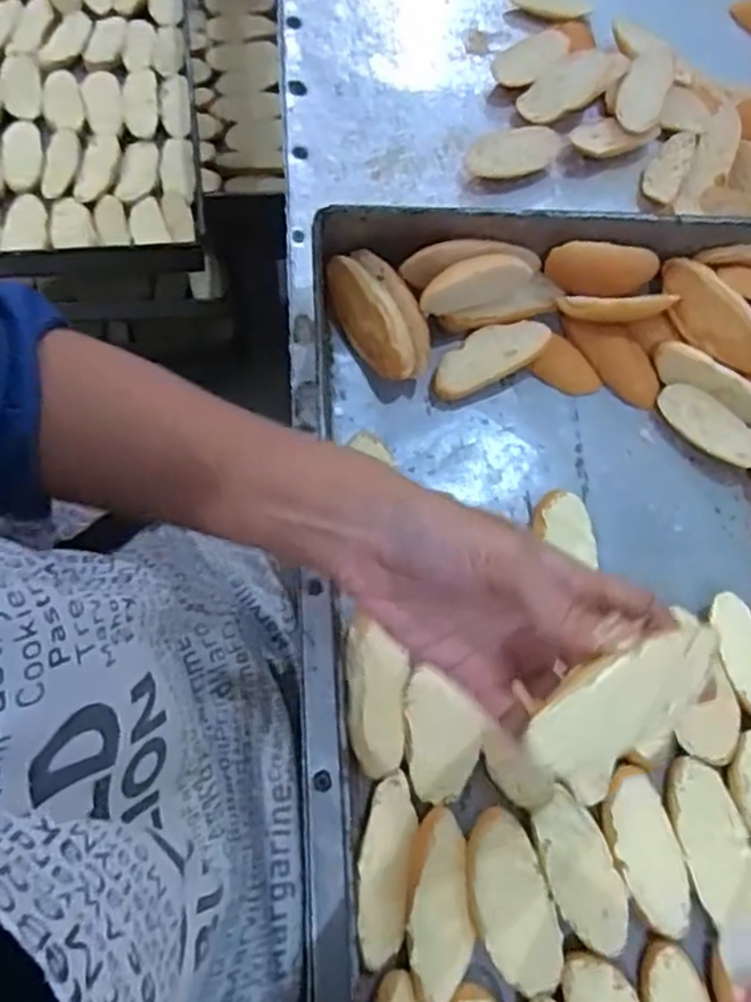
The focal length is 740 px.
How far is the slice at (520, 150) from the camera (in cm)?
56.1
